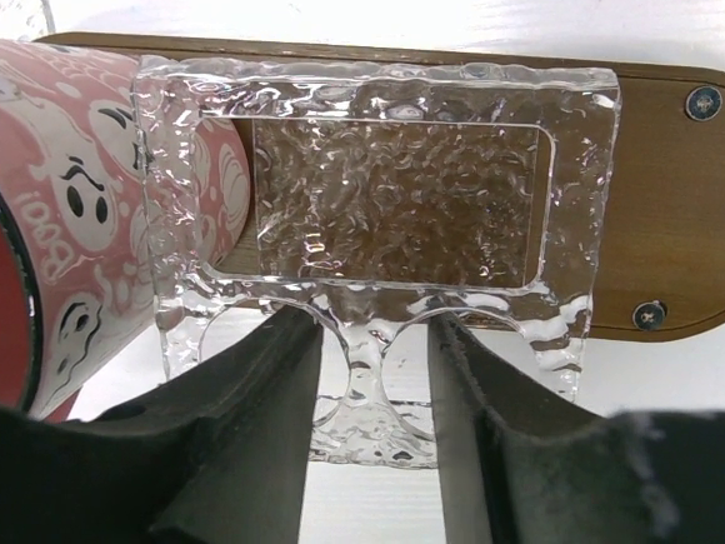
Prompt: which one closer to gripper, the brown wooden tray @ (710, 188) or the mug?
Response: the mug

